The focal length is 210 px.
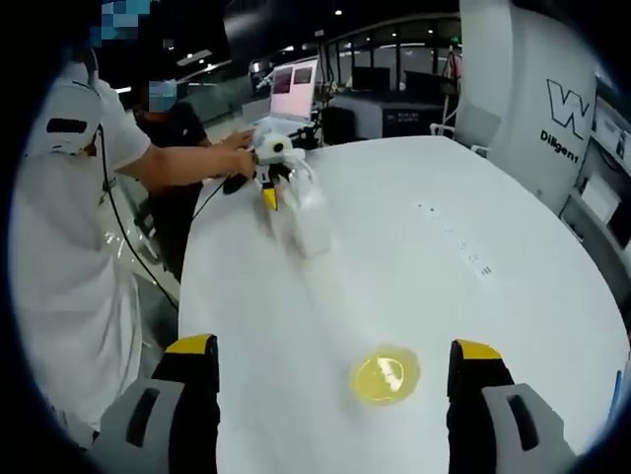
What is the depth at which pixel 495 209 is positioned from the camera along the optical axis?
17.92 inches

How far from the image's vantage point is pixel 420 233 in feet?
1.366

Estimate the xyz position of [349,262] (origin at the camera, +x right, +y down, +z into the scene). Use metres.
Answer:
(0.047, 0.035, 0.383)

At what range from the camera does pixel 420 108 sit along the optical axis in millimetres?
1535

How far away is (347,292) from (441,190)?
43.0 centimetres

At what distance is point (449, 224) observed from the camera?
427mm

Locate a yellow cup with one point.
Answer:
[384,376]

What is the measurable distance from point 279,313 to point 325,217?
0.592 feet

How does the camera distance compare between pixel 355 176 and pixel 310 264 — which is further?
pixel 355 176

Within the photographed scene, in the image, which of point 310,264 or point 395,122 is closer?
point 310,264

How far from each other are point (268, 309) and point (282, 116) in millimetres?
732

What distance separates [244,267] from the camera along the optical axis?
39.4cm

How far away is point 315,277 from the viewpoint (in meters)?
0.365

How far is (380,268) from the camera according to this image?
1.201ft

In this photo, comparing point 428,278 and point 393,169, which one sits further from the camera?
point 393,169

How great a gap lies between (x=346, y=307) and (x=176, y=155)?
49.8 cm

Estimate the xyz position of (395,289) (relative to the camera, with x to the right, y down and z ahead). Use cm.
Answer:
(12.2, 7.9, 33.3)

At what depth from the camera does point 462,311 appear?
0.283 metres
